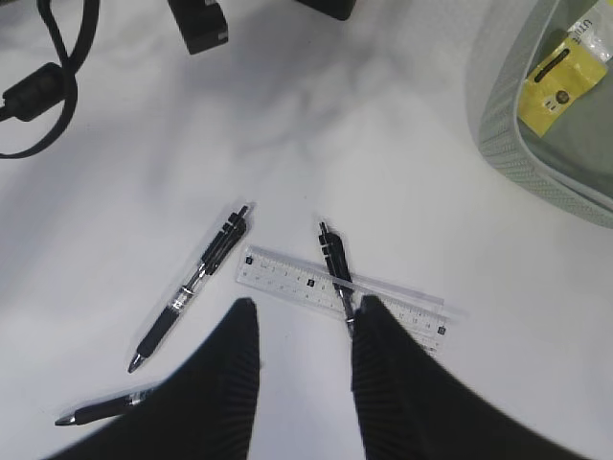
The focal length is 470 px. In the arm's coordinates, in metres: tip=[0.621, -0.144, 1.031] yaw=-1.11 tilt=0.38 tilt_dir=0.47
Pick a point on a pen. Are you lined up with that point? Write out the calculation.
Pen: pixel (233, 230)
Spot straight below the gripper: (298, 229)
Error right in the picture ≈ -0.048 m
Error up in the picture ≈ 0.000 m
Picture right, in the arm's axes = (cos(yaw), sin(yaw)) = (cos(-1.11), sin(-1.11)) = (0.445, -0.896)
Picture up, in the arm's axes = (-sin(yaw), cos(yaw)) = (0.896, 0.445)
Move = error right × picture right + error up × picture up = -0.048 × (0.445, -0.896) + 0.000 × (0.896, 0.445) = (-0.021, 0.043) m
New position = tip + move = (0.621, -0.144) + (-0.021, 0.043) = (0.600, -0.101) m
Length of the move = √((-0.021)² + 0.043²) = 0.048 m
Lined up (within 0.02 m)? 0.048 ≥ 0.02, so no
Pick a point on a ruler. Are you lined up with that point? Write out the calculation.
Ruler: pixel (299, 282)
Spot straight below the gripper: (298, 229)
Error right in the picture ≈ 0.001 m
Error up in the picture ≈ -0.039 m
Picture right, in the arm's axes = (cos(yaw), sin(yaw)) = (cos(-1.11), sin(-1.11)) = (0.445, -0.896)
Picture up, in the arm's axes = (-sin(yaw), cos(yaw)) = (0.896, 0.445)
Move = error right × picture right + error up × picture up = 0.001 × (0.445, -0.896) + (-0.039) × (0.896, 0.445) = (-0.034, -0.018) m
New position = tip + move = (0.621, -0.144) + (-0.034, -0.018) = (0.587, -0.162) m
Length of the move = √((-0.034)² + (-0.018)²) = 0.038 m
Lined up (within 0.02 m)? 0.038 ≥ 0.02, so no
